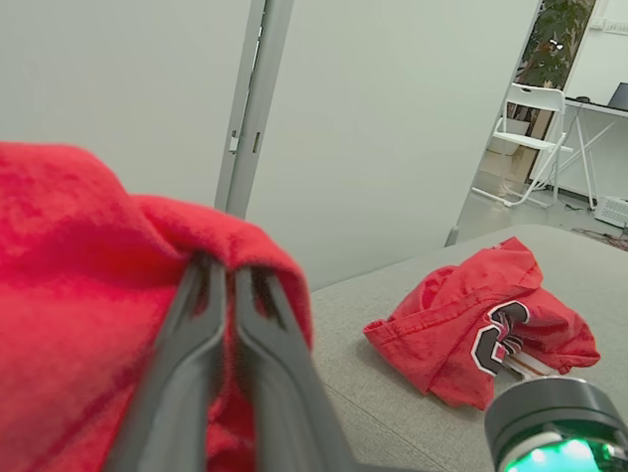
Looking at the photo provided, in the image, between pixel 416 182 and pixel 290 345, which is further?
pixel 416 182

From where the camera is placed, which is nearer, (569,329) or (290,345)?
(290,345)

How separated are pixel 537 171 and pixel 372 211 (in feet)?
10.514

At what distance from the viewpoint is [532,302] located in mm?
498

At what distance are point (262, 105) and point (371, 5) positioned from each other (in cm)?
28.2

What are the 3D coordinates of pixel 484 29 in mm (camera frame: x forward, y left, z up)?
(1217, -391, 482)

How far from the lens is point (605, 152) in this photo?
3871mm

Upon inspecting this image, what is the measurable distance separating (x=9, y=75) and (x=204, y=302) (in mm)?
494

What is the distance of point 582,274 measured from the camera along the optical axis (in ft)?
2.939

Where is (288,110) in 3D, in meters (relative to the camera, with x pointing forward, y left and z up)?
(0.812, 0.043, 0.207)

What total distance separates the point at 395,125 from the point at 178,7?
614mm

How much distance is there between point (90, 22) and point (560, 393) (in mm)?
538

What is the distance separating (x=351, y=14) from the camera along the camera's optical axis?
836mm

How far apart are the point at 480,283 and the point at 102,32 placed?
48.0 cm

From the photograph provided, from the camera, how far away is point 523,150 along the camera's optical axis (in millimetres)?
4074

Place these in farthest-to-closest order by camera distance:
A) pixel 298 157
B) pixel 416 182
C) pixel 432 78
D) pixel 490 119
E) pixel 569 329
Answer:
pixel 490 119
pixel 416 182
pixel 432 78
pixel 298 157
pixel 569 329

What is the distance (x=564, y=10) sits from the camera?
3.945m

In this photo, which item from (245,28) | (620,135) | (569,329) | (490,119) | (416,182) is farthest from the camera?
(620,135)

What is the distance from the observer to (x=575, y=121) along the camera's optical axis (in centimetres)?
395.8

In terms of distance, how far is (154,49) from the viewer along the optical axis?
573 millimetres

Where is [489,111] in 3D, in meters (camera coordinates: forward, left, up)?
(1.429, -0.468, 0.337)

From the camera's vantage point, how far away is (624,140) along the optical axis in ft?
12.377

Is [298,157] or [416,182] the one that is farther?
[416,182]
